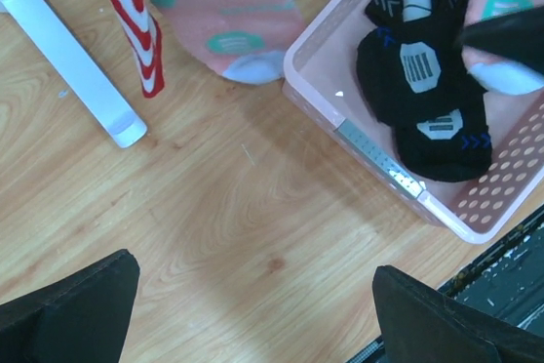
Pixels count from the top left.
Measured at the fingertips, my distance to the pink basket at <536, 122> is 13.7 in.
